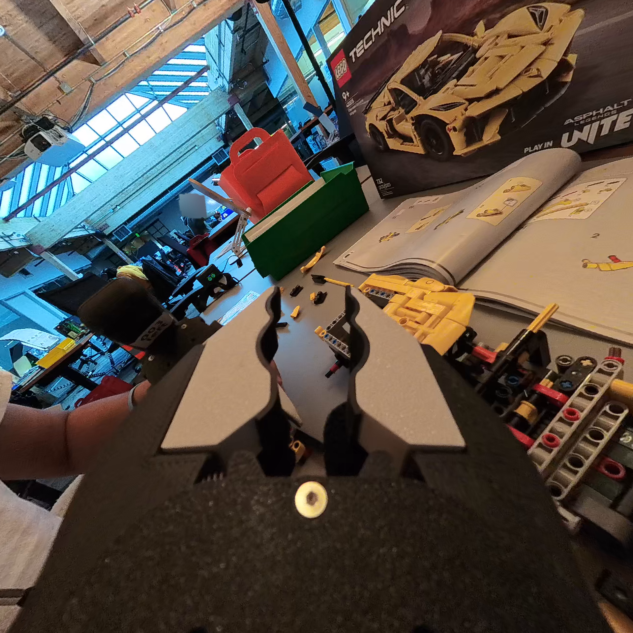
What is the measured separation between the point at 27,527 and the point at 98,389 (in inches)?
123.54

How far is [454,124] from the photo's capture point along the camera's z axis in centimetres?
37.7

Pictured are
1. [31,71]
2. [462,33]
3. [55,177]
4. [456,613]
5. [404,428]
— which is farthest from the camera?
[55,177]

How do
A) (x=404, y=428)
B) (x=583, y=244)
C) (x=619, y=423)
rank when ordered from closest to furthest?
(x=404, y=428)
(x=619, y=423)
(x=583, y=244)

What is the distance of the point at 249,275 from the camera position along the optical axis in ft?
2.568

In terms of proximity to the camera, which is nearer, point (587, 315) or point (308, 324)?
point (587, 315)

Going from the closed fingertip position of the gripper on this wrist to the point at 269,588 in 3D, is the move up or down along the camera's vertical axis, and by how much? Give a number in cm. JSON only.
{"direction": "down", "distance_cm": 5.6}

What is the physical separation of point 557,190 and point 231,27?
6.677 meters

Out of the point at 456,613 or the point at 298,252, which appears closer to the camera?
the point at 456,613

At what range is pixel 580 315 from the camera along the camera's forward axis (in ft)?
0.575

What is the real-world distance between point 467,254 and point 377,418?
0.238 meters

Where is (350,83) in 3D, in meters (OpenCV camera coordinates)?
(0.058, -0.403, 0.458)

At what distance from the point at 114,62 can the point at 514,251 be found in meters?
5.560

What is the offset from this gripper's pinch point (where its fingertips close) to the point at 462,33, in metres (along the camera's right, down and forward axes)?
(0.170, -0.313, 0.155)

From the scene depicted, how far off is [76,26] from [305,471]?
503.3cm

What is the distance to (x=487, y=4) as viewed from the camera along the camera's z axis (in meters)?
0.278

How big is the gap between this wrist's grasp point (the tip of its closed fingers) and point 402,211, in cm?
39.7

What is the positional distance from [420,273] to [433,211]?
185mm

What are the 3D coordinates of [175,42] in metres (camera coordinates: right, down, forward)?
(-1.989, -3.878, 3.757)

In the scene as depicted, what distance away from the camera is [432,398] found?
0.074 metres

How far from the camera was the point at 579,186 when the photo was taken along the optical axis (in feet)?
0.829

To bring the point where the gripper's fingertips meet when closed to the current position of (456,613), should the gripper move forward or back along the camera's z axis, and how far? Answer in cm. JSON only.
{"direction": "back", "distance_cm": 11.5}

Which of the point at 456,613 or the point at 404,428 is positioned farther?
the point at 404,428

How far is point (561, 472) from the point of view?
11.8 centimetres

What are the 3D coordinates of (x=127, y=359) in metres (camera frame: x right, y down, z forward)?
(-2.832, 0.639, 3.978)

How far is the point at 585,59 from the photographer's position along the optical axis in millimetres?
255

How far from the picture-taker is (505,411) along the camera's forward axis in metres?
0.138
